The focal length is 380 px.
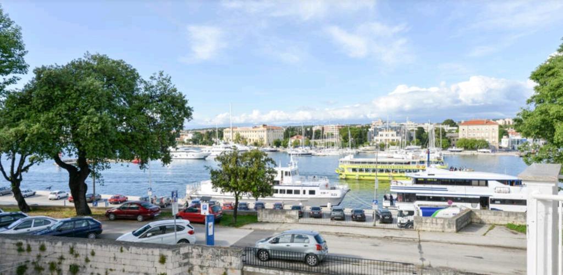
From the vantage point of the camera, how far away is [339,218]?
84.1 ft

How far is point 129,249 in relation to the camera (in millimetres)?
14383

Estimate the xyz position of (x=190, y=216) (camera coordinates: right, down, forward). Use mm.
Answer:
(-5409, 4723, 22609)

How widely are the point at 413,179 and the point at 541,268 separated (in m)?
38.1

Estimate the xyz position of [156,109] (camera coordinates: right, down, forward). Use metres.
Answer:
(-8.11, -1.81, 24.77)

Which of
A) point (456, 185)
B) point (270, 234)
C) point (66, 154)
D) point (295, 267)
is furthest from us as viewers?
point (456, 185)

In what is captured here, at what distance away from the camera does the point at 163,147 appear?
25984 mm

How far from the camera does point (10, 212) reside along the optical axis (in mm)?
20672

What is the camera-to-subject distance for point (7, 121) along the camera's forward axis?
20609 mm

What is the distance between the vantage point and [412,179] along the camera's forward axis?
40.5 metres

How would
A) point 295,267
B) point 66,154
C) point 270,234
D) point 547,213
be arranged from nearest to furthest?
point 547,213 < point 295,267 < point 270,234 < point 66,154

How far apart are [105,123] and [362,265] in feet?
51.2

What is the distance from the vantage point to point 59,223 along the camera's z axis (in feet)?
57.6

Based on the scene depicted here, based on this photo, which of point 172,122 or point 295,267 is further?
point 172,122

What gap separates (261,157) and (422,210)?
13277 millimetres

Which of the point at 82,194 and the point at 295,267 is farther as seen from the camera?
the point at 82,194

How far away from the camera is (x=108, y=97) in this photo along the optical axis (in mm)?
22797

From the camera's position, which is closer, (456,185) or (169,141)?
(169,141)

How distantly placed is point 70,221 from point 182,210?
685cm

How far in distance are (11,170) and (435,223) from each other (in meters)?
29.4

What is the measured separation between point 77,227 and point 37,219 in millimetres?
2211

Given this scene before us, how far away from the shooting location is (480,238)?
18.1 m

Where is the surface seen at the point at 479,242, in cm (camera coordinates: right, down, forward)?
(901, 479, 1730)
